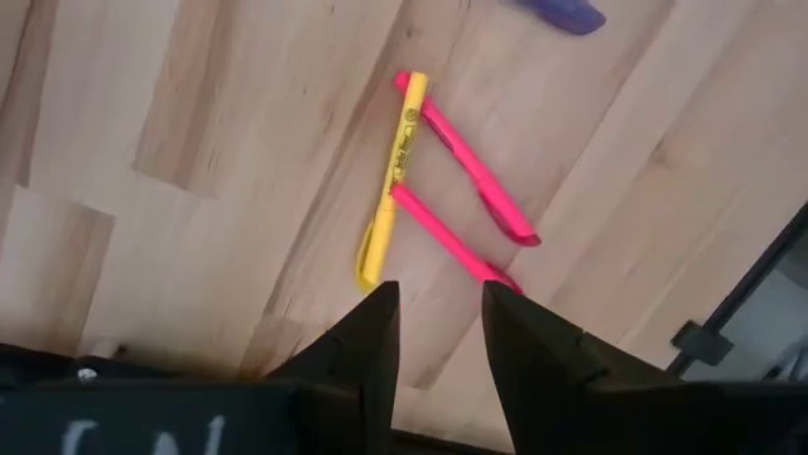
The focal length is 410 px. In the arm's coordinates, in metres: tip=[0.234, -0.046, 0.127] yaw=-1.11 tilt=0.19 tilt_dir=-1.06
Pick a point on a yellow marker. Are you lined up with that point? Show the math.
Yellow marker: at (371, 253)
Going straight down, the gripper lands at: (381, 189)
Error right in the image ≈ -0.006 m
Error up in the image ≈ -0.039 m
Image right, in the arm's axes = (cos(yaw), sin(yaw)) = (cos(-1.11), sin(-1.11)) = (0.445, -0.896)
Image up, in the arm's axes = (-sin(yaw), cos(yaw)) = (0.896, 0.445)
Move = error right × image right + error up × image up = -0.006 × (0.445, -0.896) + (-0.039) × (0.896, 0.445) = (-0.038, -0.012) m
New position = tip + move = (0.234, -0.046) + (-0.038, -0.012) = (0.196, -0.058) m
Distance to move = √((-0.038)² + (-0.012)²) = 0.040 m
Lined up (within 0.02 m)? 0.040 ≥ 0.02, so no
